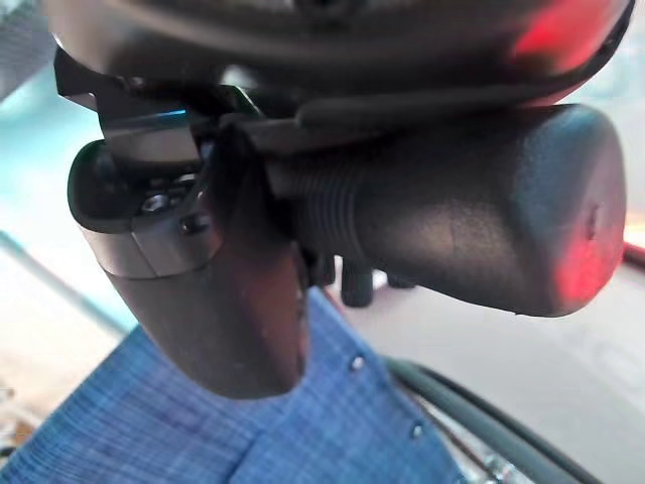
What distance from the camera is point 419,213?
53 millimetres

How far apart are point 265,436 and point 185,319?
12.0cm

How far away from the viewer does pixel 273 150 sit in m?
0.07

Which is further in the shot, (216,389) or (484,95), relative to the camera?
(216,389)

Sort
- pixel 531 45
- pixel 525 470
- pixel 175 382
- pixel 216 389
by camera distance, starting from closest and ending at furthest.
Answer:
pixel 531 45
pixel 216 389
pixel 175 382
pixel 525 470

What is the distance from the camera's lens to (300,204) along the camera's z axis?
0.218ft

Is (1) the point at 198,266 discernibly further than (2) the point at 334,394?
No

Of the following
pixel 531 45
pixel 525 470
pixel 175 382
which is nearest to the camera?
pixel 531 45

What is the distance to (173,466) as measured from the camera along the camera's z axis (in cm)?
12.5

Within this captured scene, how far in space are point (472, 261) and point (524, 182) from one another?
0.01 meters

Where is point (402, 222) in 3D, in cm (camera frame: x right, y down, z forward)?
(1.5, -0.5, 5.5)

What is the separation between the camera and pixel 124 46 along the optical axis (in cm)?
4.5

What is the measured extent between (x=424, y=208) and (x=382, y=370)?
170 millimetres

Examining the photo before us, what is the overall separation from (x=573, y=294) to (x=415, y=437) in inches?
7.93

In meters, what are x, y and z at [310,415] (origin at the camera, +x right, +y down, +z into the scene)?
(-0.006, 0.090, 0.167)

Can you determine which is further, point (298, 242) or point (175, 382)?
point (175, 382)

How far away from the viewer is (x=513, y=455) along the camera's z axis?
17.6cm

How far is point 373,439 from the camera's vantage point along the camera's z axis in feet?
0.63

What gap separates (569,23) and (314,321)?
15.3 cm

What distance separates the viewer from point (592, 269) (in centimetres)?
5.1

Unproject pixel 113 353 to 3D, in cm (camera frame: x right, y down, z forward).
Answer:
(-7.5, 3.7, 11.1)

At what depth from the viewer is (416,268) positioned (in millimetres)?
57

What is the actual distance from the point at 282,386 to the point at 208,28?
0.07 metres
